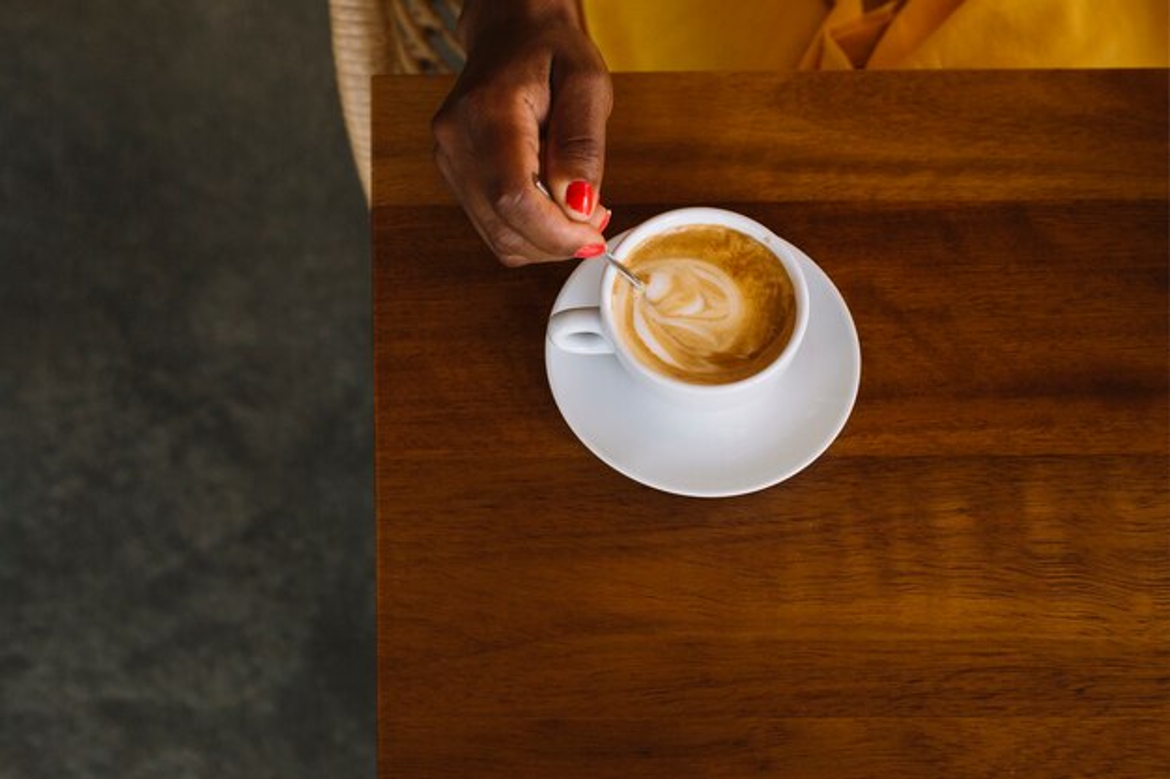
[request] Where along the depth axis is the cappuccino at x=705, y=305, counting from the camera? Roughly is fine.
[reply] It's roughly 78 centimeters from the lens.
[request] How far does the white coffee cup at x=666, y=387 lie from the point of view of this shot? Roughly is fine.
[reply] Roughly 76 centimeters from the viewpoint.
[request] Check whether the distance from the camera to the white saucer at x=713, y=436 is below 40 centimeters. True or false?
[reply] false
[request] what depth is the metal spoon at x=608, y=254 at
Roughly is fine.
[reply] It's about 77 centimeters away.
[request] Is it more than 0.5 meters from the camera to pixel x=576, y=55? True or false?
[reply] true
